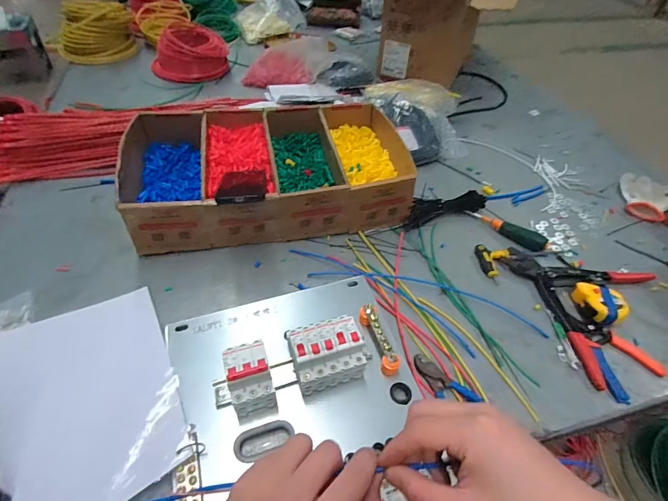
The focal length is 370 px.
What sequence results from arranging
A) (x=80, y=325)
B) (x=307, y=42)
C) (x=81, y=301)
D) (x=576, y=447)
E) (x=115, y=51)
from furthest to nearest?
(x=115, y=51) > (x=307, y=42) > (x=576, y=447) > (x=81, y=301) > (x=80, y=325)

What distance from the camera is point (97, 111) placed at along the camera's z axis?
1015 millimetres

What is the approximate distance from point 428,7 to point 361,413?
1.179 meters

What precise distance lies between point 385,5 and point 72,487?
4.320 ft

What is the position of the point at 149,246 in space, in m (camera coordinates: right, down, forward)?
(-0.321, -0.007, 0.647)

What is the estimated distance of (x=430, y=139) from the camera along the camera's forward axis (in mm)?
948

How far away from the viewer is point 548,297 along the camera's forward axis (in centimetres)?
65.1

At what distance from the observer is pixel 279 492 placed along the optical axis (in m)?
0.260

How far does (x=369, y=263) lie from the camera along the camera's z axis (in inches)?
26.97

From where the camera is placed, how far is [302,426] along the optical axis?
1.592 ft

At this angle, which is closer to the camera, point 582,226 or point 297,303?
point 297,303

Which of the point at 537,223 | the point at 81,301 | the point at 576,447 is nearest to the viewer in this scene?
the point at 81,301

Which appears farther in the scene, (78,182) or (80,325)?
(78,182)

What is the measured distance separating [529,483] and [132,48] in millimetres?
1664

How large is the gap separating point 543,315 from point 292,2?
61.88 inches

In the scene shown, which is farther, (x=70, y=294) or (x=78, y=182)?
(x=78, y=182)

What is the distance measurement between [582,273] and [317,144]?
610 mm

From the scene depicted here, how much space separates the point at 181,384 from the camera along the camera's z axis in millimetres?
494

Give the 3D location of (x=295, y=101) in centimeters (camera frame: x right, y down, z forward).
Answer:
(-10.8, -41.9, 105.2)

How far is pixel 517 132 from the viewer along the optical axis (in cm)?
109.9

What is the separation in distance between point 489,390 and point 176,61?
125.6cm

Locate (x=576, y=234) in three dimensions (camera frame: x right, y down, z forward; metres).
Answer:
(0.523, -0.034, 0.803)

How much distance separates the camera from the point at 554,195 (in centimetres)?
88.2
